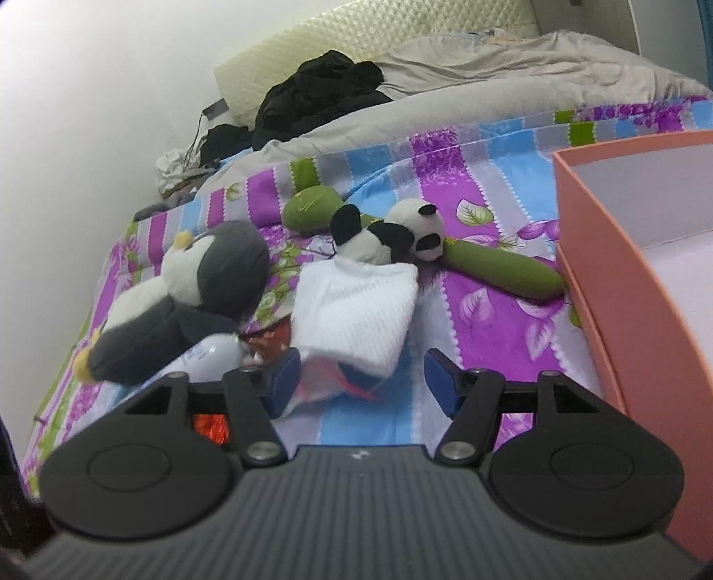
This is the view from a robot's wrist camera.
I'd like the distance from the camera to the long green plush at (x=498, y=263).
Somewhere near 27.9 cm.
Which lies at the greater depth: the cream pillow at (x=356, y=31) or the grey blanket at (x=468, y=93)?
The cream pillow lies farther out.
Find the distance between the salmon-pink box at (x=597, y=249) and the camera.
The salmon-pink box at (x=597, y=249) sits about 15.8 cm away.
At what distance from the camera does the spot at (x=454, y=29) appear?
I'd estimate 130.4 cm.
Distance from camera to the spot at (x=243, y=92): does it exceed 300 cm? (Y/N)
N
